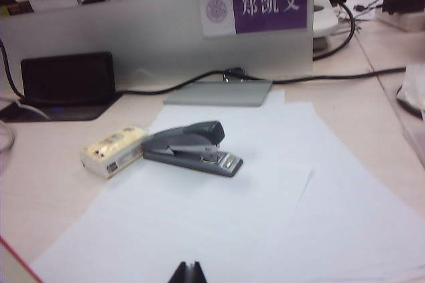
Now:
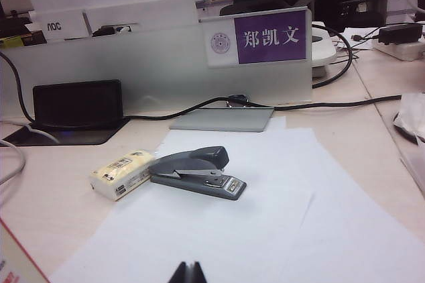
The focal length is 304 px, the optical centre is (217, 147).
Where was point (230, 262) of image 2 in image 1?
[225, 241]
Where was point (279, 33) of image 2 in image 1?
[278, 0]
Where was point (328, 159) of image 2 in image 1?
[328, 135]
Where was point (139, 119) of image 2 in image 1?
[133, 93]
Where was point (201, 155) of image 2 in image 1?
[195, 131]
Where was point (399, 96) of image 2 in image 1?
[404, 68]
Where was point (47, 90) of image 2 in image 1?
[36, 64]
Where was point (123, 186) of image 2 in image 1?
[114, 163]
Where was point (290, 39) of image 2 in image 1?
[290, 6]
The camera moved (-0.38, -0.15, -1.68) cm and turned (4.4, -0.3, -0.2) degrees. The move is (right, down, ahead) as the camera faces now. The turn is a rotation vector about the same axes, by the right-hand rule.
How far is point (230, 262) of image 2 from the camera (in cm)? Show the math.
In image 1: (225, 241)
Lens distortion: small
With the camera's turn undone = (225, 241) rotated by (-4.4, 0.3, 0.2) degrees = (226, 267)
Shift in y = 267 − 262 = 5 px, too small to triangulate
Estimated depth ≈ 28.6 cm
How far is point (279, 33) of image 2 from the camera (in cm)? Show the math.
In image 1: (278, 0)
Lens distortion: small
With the camera's turn undone = (278, 0) rotated by (-4.4, 0.3, 0.2) degrees = (278, 28)
Shift in y = 28 − 33 = -5 px, too small to triangulate
Estimated depth ≈ 52.4 cm
